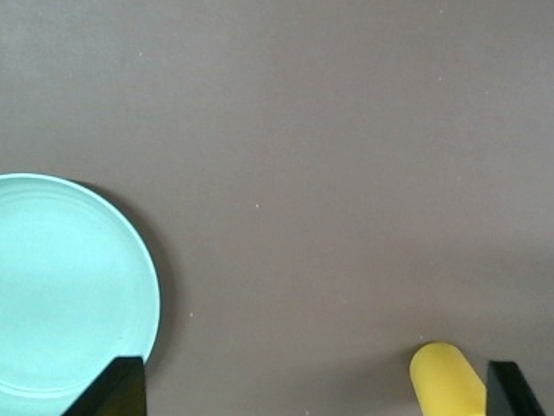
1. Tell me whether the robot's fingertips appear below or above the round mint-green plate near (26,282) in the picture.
below
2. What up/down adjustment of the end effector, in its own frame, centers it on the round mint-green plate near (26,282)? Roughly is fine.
down: 7 centimeters
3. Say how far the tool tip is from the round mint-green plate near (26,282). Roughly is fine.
39 centimeters
